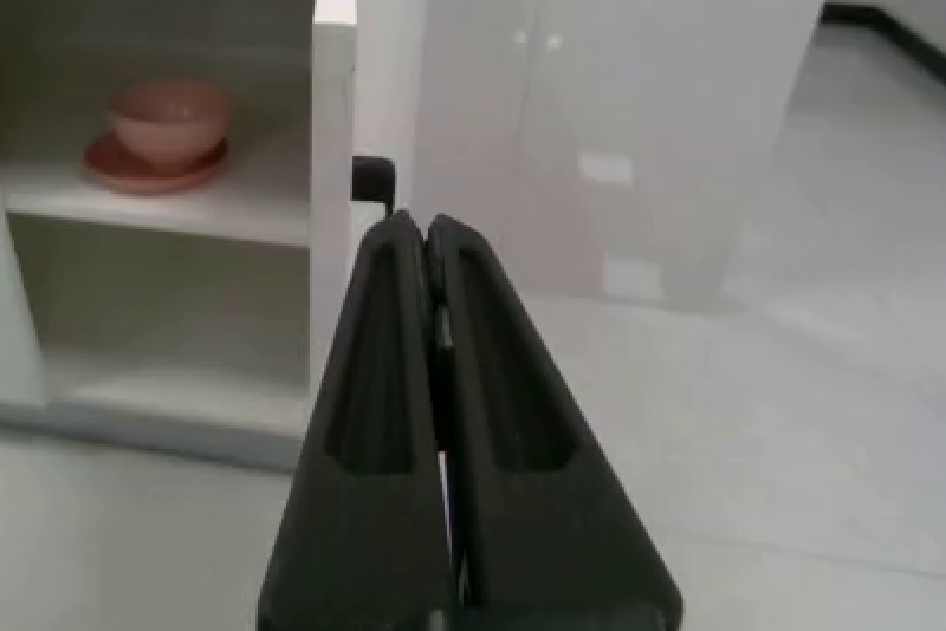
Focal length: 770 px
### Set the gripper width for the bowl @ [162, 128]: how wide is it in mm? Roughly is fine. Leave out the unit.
133

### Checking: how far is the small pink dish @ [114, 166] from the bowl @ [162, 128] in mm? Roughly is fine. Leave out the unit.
82

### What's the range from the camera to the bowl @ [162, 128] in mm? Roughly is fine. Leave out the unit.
866

